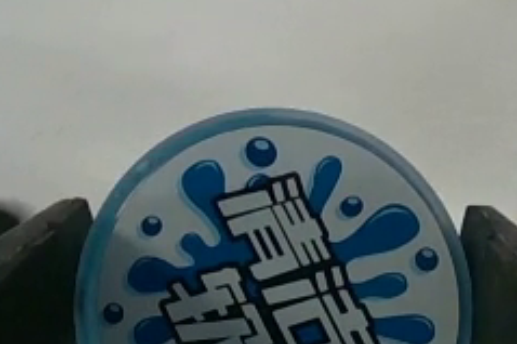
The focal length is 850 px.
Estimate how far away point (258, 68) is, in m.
0.490
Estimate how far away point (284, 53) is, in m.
0.483
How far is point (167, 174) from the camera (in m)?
0.130
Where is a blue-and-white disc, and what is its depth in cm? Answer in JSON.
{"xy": [275, 284], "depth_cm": 12.9}
